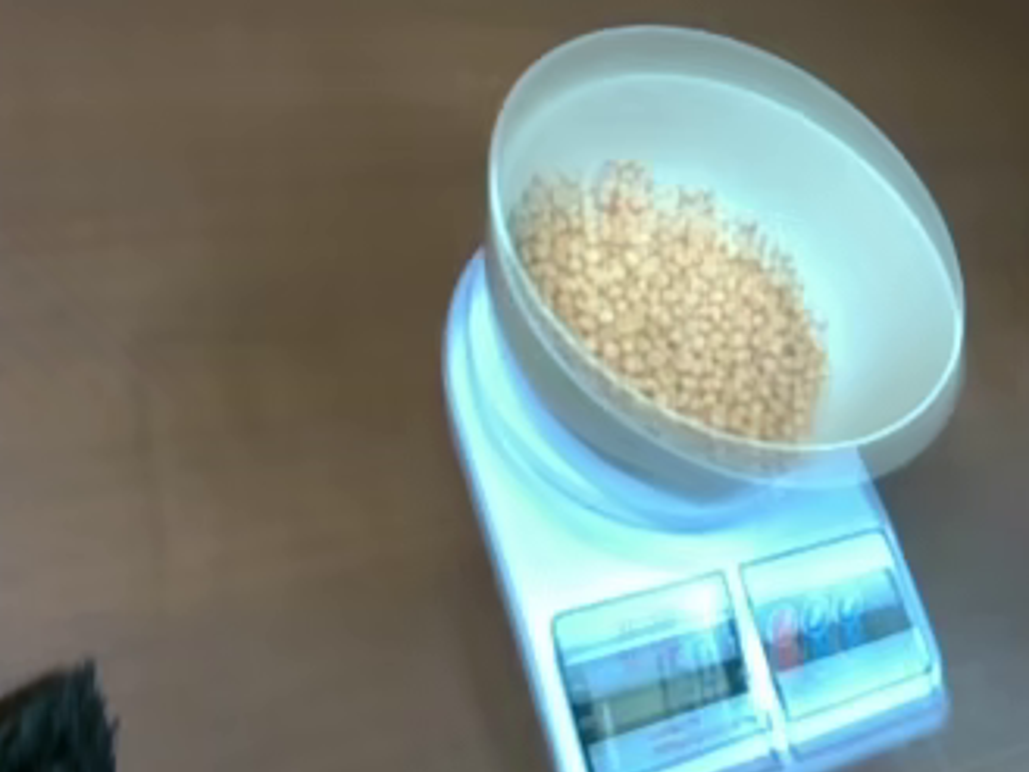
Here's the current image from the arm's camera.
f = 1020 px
Input: If the image were rotated a full 360 degrees, which side would the small white square kitchen scale @ <724, 642> be on, right or left?
Output: right
Input: If the bowl @ <677, 101> were shoved to the right across the picture, would it head toward the middle or the edge?
Output: the edge
